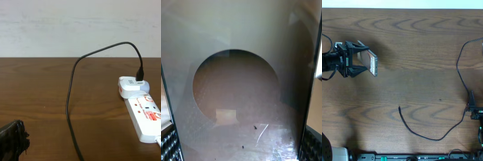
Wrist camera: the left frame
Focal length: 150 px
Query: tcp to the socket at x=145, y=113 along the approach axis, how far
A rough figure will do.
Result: Something like 0.18 meters.
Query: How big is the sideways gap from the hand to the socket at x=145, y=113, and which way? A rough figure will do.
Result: That's 0.11 meters right.
